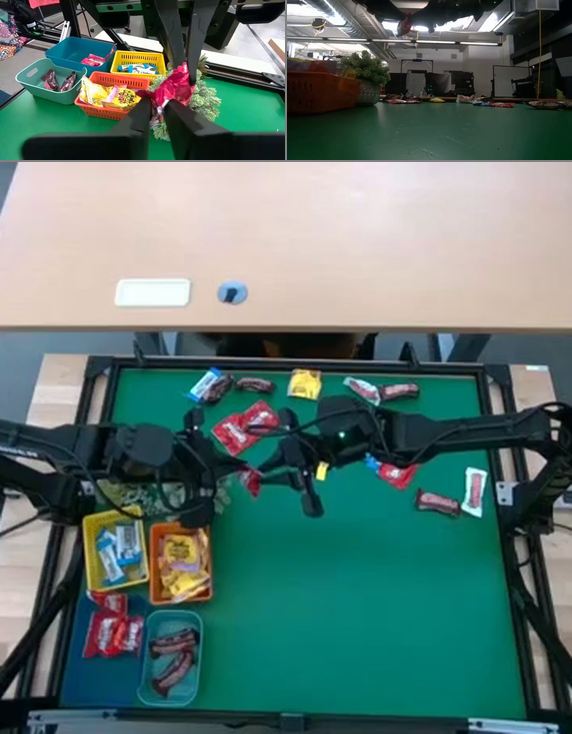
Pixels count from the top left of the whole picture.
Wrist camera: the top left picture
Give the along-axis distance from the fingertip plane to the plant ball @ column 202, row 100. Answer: Looking down the gripper's axis, the fingertips are behind the plant ball @ column 202, row 100 by 10.8 centimeters.
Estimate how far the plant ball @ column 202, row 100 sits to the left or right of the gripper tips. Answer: The lateral offset of the plant ball @ column 202, row 100 from the gripper fingertips is 8.7 centimeters right.
